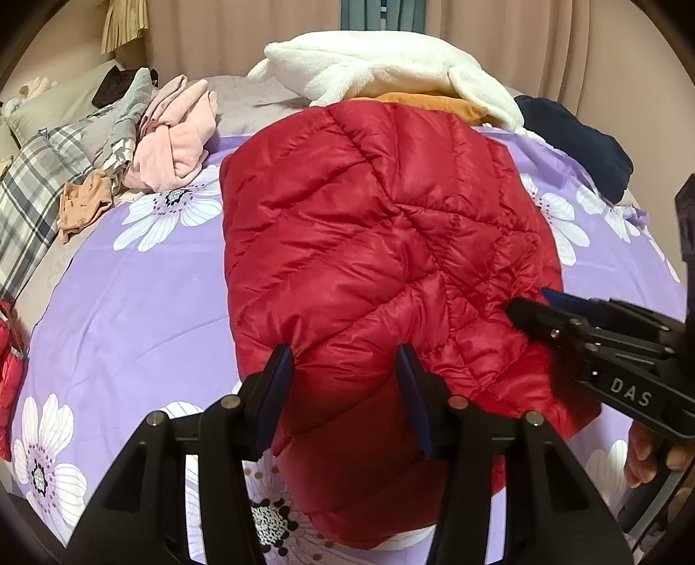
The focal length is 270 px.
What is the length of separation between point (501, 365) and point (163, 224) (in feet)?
1.461

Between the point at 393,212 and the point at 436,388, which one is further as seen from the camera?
the point at 393,212

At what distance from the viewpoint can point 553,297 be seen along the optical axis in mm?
142

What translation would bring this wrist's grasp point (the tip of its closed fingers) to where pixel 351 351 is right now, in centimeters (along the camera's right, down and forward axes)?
(0.2, -0.6, -2.0)

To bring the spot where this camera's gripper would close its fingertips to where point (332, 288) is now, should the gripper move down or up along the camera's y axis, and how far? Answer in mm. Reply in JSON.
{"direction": "up", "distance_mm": 33}

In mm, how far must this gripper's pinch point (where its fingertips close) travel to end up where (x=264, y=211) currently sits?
85

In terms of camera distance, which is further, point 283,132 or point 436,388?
point 283,132

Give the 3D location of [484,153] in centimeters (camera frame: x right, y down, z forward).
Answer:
(8.6, -8.2, 13.8)

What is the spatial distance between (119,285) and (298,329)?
1.045 ft

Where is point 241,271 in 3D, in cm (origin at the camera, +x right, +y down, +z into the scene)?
(-5.7, -0.6, 13.4)

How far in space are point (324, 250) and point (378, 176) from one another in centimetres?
4.4

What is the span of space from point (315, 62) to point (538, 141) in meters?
0.461

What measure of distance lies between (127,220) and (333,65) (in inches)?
18.32

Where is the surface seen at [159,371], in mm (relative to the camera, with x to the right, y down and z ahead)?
(-174, 81, 191)

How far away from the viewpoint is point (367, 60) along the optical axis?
351 millimetres

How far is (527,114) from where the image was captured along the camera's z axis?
427 millimetres

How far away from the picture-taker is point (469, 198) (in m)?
0.125

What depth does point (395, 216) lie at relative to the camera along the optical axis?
120mm

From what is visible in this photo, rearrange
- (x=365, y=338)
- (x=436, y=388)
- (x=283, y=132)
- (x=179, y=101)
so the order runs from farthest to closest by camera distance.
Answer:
1. (x=179, y=101)
2. (x=283, y=132)
3. (x=365, y=338)
4. (x=436, y=388)

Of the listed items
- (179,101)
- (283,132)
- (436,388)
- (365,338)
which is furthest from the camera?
(179,101)

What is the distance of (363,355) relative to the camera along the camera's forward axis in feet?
0.360

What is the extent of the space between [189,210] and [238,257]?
0.982ft

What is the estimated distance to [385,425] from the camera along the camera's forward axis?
95 millimetres

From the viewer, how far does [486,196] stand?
0.129m

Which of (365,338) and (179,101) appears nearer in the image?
(365,338)

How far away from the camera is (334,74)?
14.08 inches

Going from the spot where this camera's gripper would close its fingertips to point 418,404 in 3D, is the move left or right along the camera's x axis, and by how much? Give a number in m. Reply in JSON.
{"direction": "right", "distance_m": 0.024}
